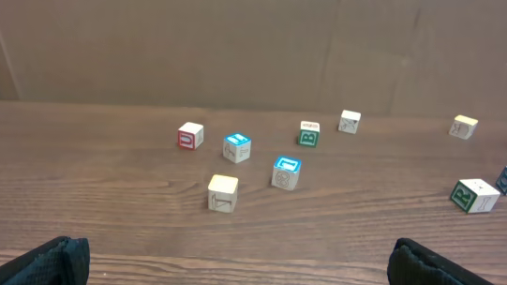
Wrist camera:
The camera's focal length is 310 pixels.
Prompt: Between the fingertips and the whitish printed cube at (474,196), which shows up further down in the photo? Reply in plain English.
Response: The fingertips are further down in the photo.

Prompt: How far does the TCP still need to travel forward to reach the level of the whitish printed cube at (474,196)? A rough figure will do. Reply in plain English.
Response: Along where the gripper points, the separation between its tips and the whitish printed cube at (474,196) is 23 cm.

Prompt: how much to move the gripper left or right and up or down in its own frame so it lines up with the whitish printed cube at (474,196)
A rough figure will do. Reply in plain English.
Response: The in-plane displacement from the gripper axis to the whitish printed cube at (474,196) amounts to 29 cm to the right and 14 cm down.

